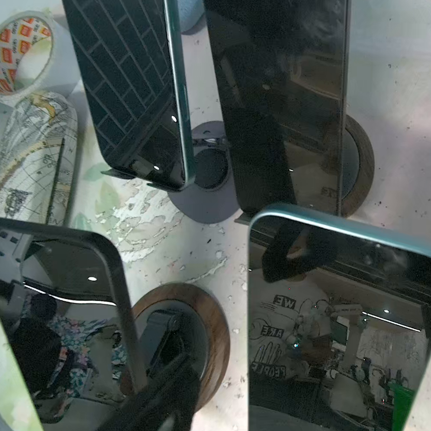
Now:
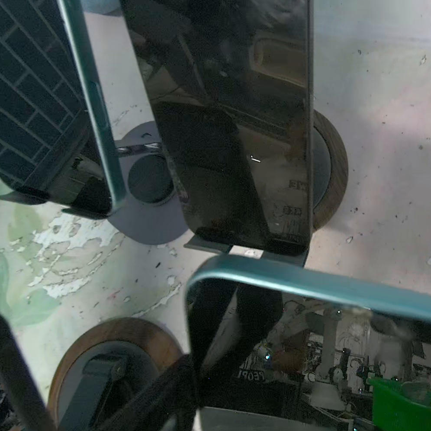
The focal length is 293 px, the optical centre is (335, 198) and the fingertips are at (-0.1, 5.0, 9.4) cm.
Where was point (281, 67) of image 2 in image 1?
[320, 80]
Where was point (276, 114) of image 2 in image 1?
[313, 128]
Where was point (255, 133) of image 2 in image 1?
[294, 146]
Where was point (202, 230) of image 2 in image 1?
[249, 209]
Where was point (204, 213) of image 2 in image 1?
[252, 194]
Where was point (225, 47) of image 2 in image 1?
[281, 60]
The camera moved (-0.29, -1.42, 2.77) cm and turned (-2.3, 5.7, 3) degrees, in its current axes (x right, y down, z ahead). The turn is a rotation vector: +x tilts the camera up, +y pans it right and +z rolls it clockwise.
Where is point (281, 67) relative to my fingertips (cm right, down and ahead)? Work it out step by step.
Match in image 1: (320, 80)
Lens distortion: small
Without the rotation = (320, 80) rotated by (2.3, -5.7, -3) degrees = (283, 66)
Shift in x = 283 - 281 = 2 px, too small to triangulate
Depth by eye: about 10.5 cm
Right of the camera: about -2.0 cm
Down from the camera: about -4.4 cm
From the fingertips = (right, down, depth) - fingertips = (-2.0, -4.4, 10.5) - (-0.1, 5.0, 9.4) = (-1.9, -9.4, 1.1) cm
Would closing now pinch that exact spot? no
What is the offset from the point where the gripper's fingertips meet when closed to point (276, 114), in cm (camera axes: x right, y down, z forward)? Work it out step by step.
Match in image 1: (313, 128)
Lens distortion: small, but non-square pixels can throw off triangulation
Depth by eye: about 11.5 cm
Right of the camera: about -2.3 cm
Down from the camera: about -3.1 cm
From the fingertips = (right, down, depth) - fingertips = (-2.3, -3.1, 11.5) - (-0.1, 5.0, 9.4) = (-2.2, -8.1, 2.1) cm
Would closing now pinch that exact spot? no
